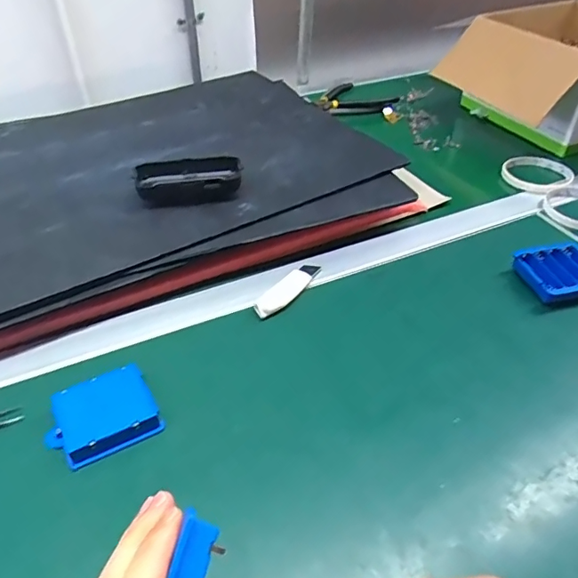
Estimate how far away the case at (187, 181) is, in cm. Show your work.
Edge pixels: (135, 185), (241, 177)
Physical span parallel to the image plane ≈ 11.5 cm
Span in pixels = √((241 − 135)² + (185 − 177)²) = 106 px
Focal length ≈ 510 px
Distance = focal length × physical span / span in pixels = 510 × 11.5 / 106 = 55.3 cm
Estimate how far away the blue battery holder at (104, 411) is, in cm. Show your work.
Edge pixels: (44, 442), (153, 396)
Physical span parallel to the image plane ≈ 9.0 cm
Span in pixels = √((153 − 44)² + (442 − 396)²) = 118 px
Distance = focal length × physical span / span in pixels = 510 × 9.0 / 118 = 38.9 cm
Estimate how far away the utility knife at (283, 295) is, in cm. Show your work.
Edge pixels: (257, 315), (319, 266)
Physical span parallel to the image plane ≈ 7.7 cm
Span in pixels = √((319 − 257)² + (315 − 266)²) = 79 px
Distance = focal length × physical span / span in pixels = 510 × 7.7 / 79 = 49.7 cm
